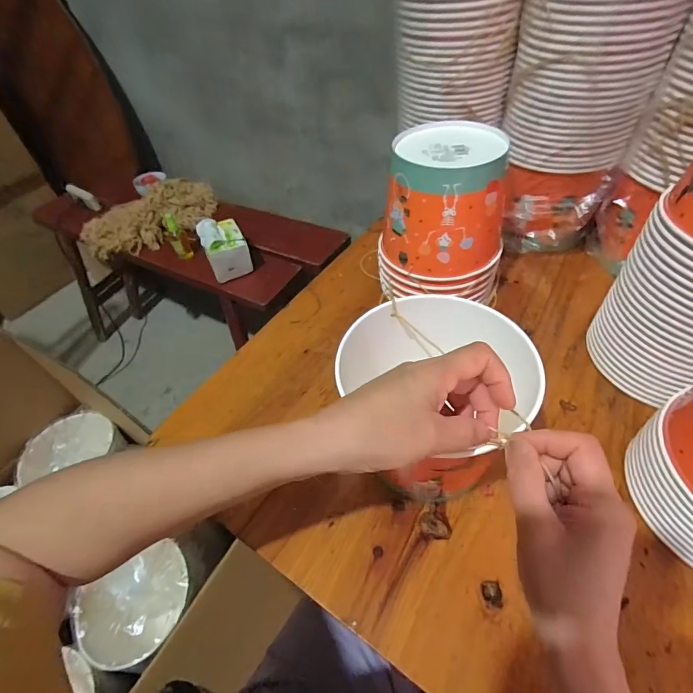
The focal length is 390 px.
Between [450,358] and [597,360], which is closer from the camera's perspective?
[450,358]

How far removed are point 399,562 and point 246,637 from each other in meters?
0.336

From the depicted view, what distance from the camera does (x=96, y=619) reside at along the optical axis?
21.92 inches

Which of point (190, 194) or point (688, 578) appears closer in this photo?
point (688, 578)

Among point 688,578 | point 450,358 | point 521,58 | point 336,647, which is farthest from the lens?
point 521,58

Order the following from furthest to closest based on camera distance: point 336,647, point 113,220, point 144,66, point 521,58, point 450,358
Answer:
point 144,66 > point 113,220 > point 521,58 > point 336,647 > point 450,358

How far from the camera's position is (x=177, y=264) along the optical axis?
1.101 m

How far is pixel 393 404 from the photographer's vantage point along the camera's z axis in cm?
23.2

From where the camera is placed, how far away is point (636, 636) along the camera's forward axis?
30.3 centimetres

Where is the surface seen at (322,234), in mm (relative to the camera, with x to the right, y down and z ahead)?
(-68, -317, 1105)

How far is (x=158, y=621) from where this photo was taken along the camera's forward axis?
1.783ft

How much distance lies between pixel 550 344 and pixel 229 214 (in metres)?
0.965

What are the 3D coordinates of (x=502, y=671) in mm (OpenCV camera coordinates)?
(117, 244, 293)

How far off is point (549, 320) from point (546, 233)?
148 millimetres

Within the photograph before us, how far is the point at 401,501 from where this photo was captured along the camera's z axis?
38.2 centimetres

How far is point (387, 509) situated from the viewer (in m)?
0.380

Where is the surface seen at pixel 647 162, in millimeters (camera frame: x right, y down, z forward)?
(359, -218, 466)

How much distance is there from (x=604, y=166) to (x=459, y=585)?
1.744 ft

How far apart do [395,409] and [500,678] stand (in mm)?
234

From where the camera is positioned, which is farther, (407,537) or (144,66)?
(144,66)

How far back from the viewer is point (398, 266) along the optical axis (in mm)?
511

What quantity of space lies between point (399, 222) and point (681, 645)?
0.457 m

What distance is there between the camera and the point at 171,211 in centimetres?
109.3
